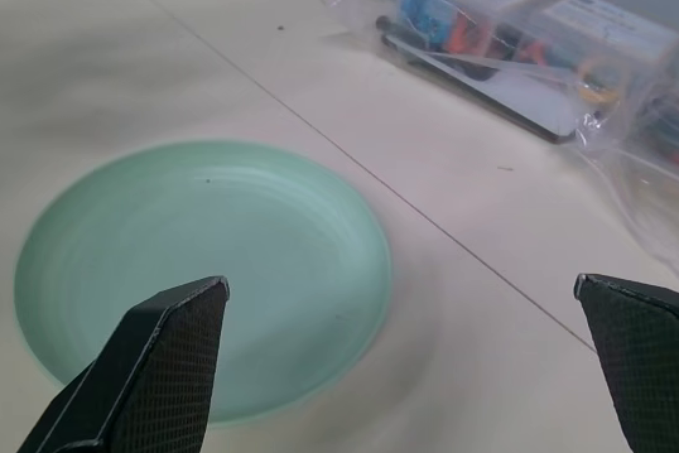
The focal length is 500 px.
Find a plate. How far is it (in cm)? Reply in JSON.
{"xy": [174, 215], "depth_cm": 31.4}
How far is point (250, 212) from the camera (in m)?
0.324
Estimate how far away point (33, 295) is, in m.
0.250
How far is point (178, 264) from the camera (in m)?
0.290
